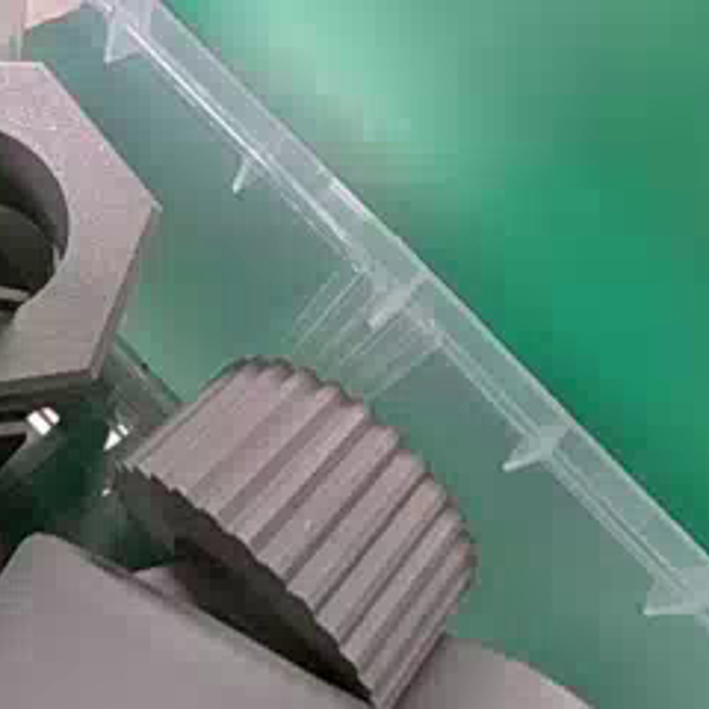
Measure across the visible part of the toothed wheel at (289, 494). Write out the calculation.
Physical size ~ 9.0 cm
Edge pixels: (186, 408), (442, 622)
Apparent size = sqrt((442 - 186)**2 + (622 - 408)**2) = 334 px
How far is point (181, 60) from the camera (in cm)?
15.2
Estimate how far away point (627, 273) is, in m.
0.38
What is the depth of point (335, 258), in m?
0.15
